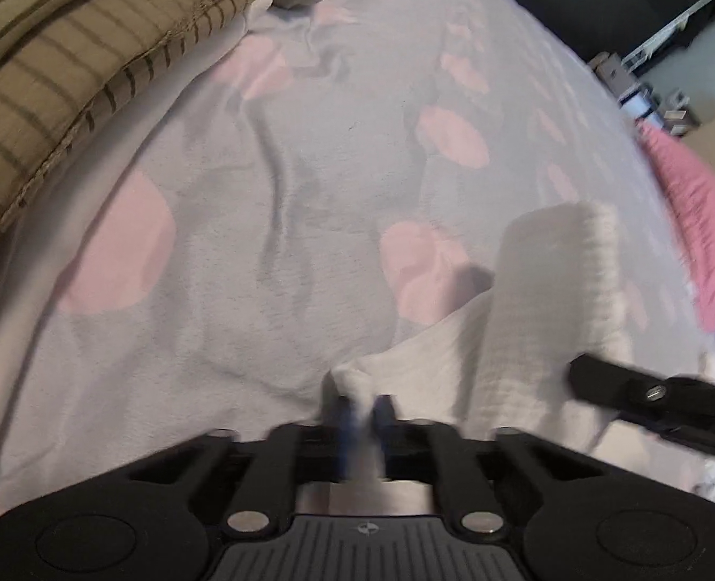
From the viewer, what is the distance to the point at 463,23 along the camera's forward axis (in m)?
0.515

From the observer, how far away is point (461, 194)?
280 millimetres

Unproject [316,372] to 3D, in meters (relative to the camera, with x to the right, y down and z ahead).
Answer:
(-0.017, 0.035, 0.167)

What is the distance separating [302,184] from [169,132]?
0.250ft

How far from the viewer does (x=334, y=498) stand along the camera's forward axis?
13.4 cm

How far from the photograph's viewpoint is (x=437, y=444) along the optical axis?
89 millimetres

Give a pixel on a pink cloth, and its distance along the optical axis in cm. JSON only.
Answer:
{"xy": [707, 232], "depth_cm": 75.4}

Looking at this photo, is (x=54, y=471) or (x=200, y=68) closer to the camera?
(x=54, y=471)

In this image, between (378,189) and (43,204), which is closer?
(43,204)

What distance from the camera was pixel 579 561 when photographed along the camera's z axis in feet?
0.140

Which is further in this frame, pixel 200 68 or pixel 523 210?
pixel 523 210

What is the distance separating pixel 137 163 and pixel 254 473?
153 millimetres

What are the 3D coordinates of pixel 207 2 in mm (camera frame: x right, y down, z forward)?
(-66, -128, 133)

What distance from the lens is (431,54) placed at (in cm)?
37.3

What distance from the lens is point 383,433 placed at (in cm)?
10.7

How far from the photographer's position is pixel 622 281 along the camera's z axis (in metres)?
0.411

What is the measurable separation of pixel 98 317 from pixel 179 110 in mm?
118

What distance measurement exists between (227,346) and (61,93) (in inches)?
4.42
